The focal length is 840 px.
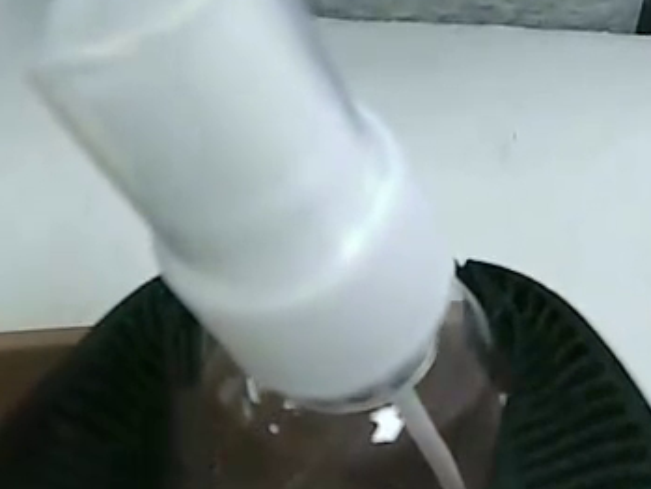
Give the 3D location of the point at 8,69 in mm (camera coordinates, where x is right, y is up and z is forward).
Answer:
(-109, 60, 293)

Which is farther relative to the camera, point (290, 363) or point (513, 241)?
point (513, 241)

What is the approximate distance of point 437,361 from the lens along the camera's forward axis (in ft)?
0.353

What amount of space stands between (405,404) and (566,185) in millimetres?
158

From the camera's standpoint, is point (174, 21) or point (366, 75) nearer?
point (174, 21)

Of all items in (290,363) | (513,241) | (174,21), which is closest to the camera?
(174,21)

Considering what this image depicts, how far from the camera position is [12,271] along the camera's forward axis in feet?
0.766

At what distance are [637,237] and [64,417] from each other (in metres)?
0.180

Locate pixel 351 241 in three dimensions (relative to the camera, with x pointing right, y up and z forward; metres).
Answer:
(0.003, 0.000, 0.086)

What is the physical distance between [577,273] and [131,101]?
17.7cm

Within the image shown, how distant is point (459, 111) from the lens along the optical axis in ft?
0.885

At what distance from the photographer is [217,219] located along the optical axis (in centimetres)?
8.0

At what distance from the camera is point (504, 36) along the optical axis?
29.5 cm

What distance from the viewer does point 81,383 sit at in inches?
3.99

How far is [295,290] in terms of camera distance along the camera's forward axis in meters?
0.086

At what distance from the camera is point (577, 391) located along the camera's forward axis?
3.92 inches

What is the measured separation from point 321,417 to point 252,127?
4.5 centimetres

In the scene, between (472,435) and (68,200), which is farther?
(68,200)

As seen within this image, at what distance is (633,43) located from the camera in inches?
11.44

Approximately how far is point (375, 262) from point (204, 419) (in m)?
0.034

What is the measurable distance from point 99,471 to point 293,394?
0.023 meters

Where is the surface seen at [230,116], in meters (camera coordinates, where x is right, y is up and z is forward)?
(-0.008, 0.011, 0.073)

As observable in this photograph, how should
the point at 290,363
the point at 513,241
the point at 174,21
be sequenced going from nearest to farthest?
1. the point at 174,21
2. the point at 290,363
3. the point at 513,241
